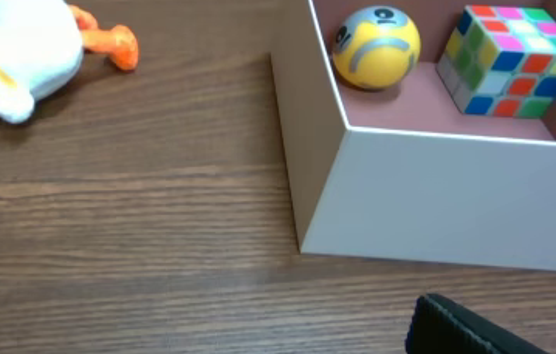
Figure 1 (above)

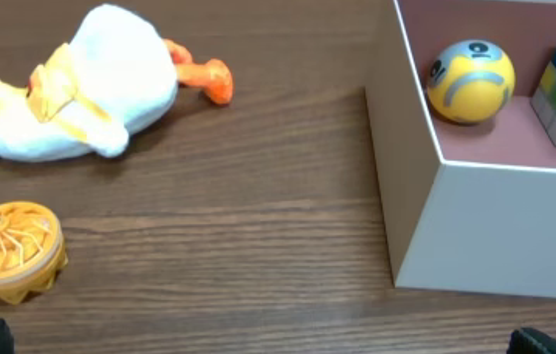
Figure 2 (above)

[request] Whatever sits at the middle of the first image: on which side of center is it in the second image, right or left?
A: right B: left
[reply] A
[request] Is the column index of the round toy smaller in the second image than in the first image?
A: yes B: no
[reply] B
